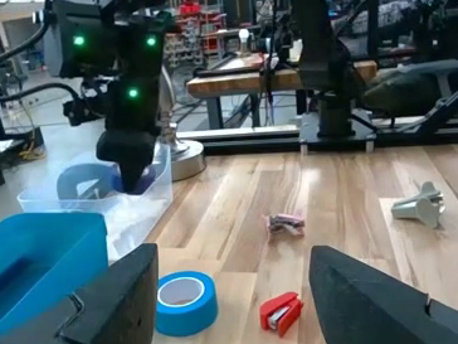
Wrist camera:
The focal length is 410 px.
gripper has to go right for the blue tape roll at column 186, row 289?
no
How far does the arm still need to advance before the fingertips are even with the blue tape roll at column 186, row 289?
about 23.2 centimetres
